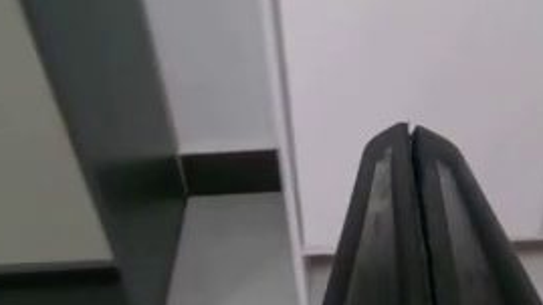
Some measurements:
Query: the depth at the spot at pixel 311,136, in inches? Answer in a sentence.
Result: The camera sees the spot at pixel 311,136 at a depth of 24.6 inches.
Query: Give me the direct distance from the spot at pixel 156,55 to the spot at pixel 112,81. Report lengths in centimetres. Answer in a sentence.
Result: distance from the spot at pixel 156,55 to the spot at pixel 112,81 is roughly 17.1 centimetres
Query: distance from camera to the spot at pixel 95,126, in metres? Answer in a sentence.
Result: In camera coordinates, the spot at pixel 95,126 has a depth of 0.674 metres.
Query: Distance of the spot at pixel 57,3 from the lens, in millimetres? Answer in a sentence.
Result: The spot at pixel 57,3 appears at a camera distance of 607 millimetres.
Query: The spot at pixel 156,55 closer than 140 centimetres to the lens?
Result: Yep.
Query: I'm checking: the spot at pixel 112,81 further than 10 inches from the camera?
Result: Yep.
